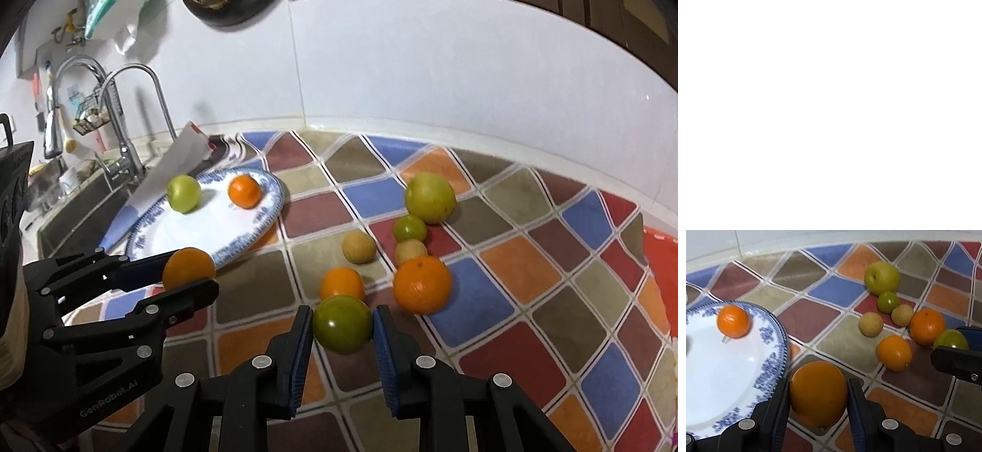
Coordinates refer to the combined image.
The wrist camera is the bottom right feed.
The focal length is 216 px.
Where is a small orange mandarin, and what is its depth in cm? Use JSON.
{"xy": [734, 321], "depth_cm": 22.6}
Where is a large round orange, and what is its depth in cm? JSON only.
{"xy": [818, 392], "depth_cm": 9.8}
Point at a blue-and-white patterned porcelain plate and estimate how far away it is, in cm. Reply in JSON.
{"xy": [770, 371], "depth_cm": 19.6}
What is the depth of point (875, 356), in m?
0.216
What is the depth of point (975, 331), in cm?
13.1
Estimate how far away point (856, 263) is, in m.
0.344
